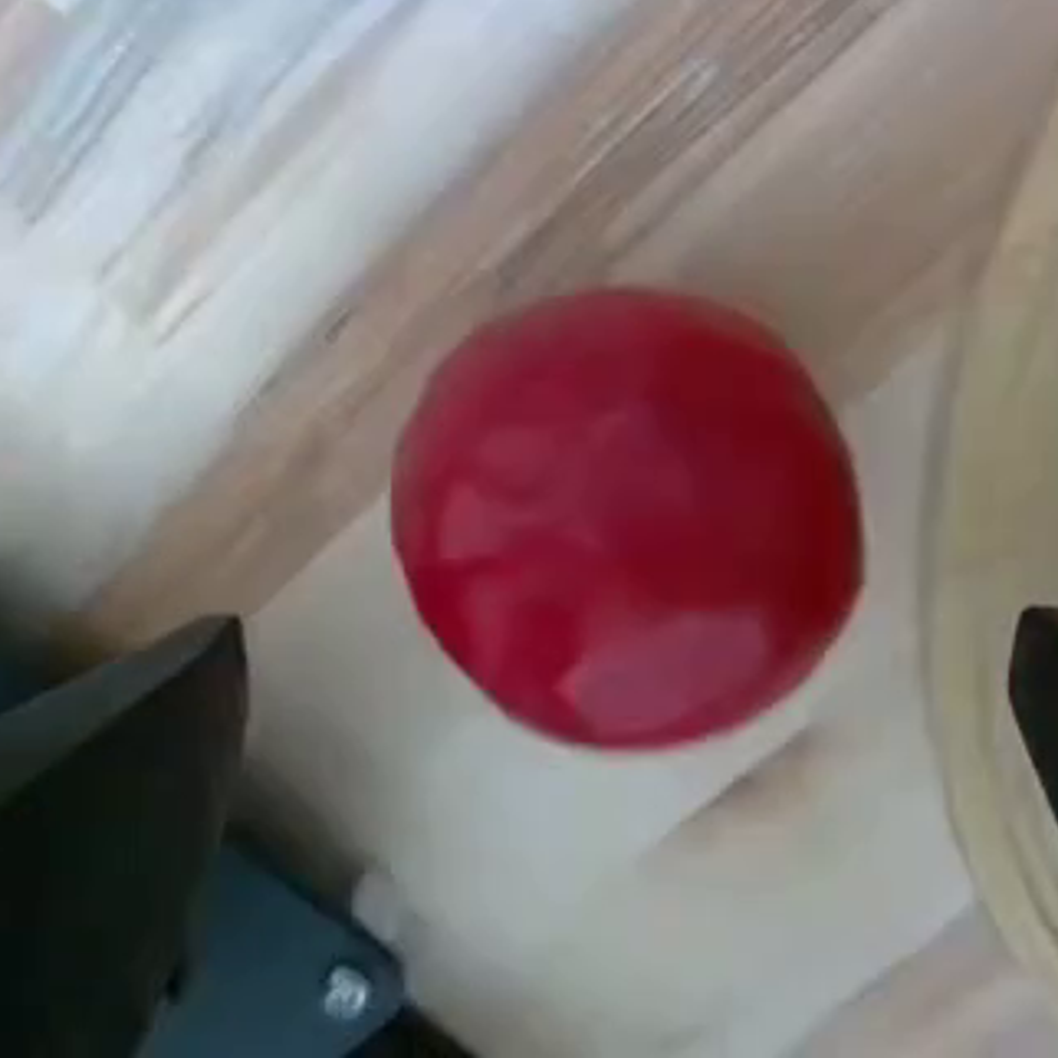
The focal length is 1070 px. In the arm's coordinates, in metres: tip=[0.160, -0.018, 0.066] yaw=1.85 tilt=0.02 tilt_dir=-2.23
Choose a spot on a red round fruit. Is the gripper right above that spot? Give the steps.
Red round fruit: pixel (629, 517)
Spot straight below the gripper: (615, 553)
Gap right in the image ≈ 0.001 m
Gap up in the image ≈ 0.005 m
Image right, in the arm's axes = (cos(yaw), sin(yaw)) = (cos(1.85), sin(1.85)) = (-0.276, 0.961)
Image up, in the arm's axes = (-sin(yaw), cos(yaw)) = (-0.961, -0.276)
Move = gap right * image right + gap up * image up = 0.001 * (-0.276, 0.961) + 0.005 * (-0.961, -0.276) = (-0.005, 0.000) m
Goal = tip + move = (0.160, -0.018) + (-0.005, 0.000) = (0.155, -0.018) m
Length of the move = sqrt((-0.005)^2 + 0.000^2) = 0.005 m
Lined up (within 0.02 m)? 0.005 < 0.02, so yes
